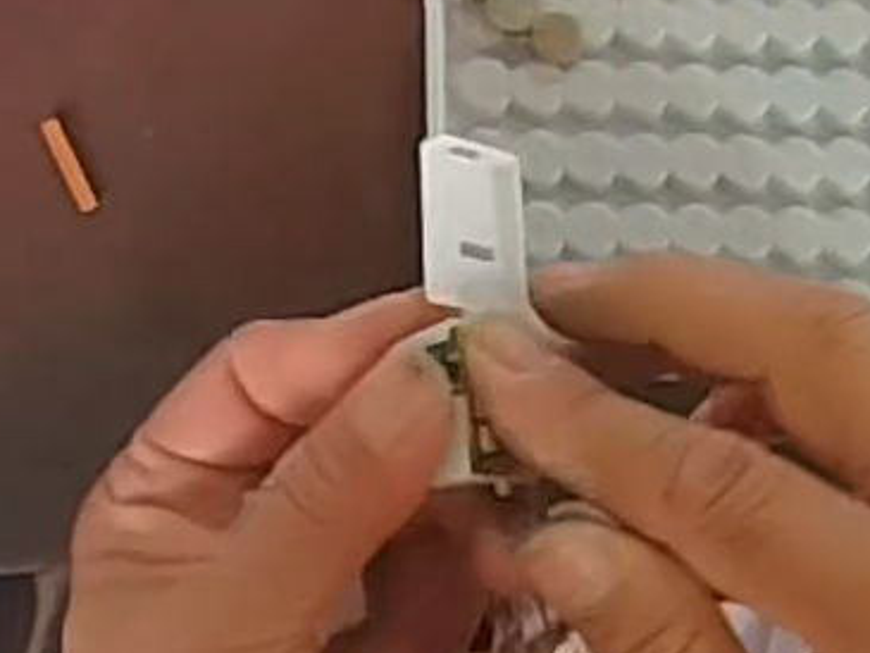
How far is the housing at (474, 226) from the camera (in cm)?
25.6
